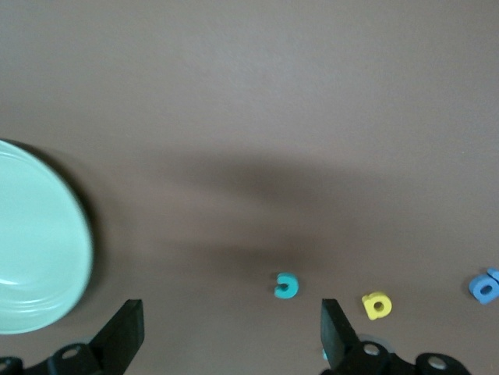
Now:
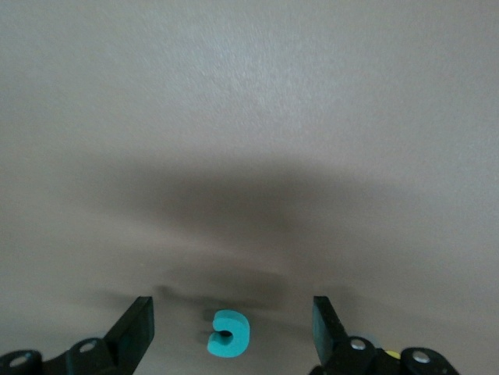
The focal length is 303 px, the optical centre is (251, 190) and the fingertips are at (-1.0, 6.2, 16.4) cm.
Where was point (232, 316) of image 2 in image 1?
[286, 275]
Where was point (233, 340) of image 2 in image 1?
[289, 288]
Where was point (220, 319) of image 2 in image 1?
[280, 277]
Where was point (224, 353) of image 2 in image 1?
[284, 296]
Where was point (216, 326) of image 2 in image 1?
[278, 282]
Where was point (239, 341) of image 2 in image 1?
[292, 288]
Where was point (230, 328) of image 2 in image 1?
[286, 282]
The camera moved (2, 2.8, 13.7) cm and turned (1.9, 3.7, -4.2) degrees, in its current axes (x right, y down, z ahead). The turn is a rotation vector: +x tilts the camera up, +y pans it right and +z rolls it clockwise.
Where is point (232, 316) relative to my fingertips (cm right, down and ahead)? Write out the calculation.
Match in image 1: (286, 275)
Lens distortion: small
Corrected for the turn = (286, 275) rotated by (-1.9, -3.7, 4.2) degrees = (260, 287)
Disparity in y = 287 - 316 = -29 px
Pixels from centre = 287 - 190 = 97 px
Depth = (focal length * move down - pixels from centre * move ahead) / disparity = (303 * 2.8 - 97 * 13.7) / (-29) = (848.4 - 1328.9) / (-29) = -480.5 / (-29) = 16.6 cm
Right of the camera = (x - centre x) * depth / focal length = (232 - 251) * 16.6 / 303 = -1.0 cm
Down from the camera = (y - centre y) * depth / focal length = (316 - 190) * 16.6 / 303 = 6.9 cm
Offset = (right, down, depth) - fingertips = (-1.0, 6.9, 16.6) - (-1.0, 6.2, 16.4) = (0.0, 0.7, 0.2) cm
Between the fingers? yes
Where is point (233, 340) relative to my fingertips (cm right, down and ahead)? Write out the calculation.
Match in image 1: (289, 288)
Lens distortion: small
Corrected for the turn = (289, 288) rotated by (-1.9, -3.7, 4.2) degrees = (262, 300)
Disparity in y = 300 - 340 = -40 px
Pixels from centre = 300 - 190 = 110 px
Depth = (focal length * move down - pixels from centre * move ahead) / disparity = (303 * 2.8 - 110 * 13.7) / (-40) = (848.4 - 1507) / (-40) = -658.6 / (-40) = 16.5 cm
Right of the camera = (x - centre x) * depth / focal length = (233 - 251) * 16.5 / 303 = -1.0 cm
Down from the camera = (y - centre y) * depth / focal length = (340 - 190) * 16.5 / 303 = 8.2 cm
Offset = (right, down, depth) - fingertips = (-1.0, 8.2, 16.5) - (-1.0, 6.2, 16.4) = (0.0, 2.0, 0.1) cm
Between the fingers? no
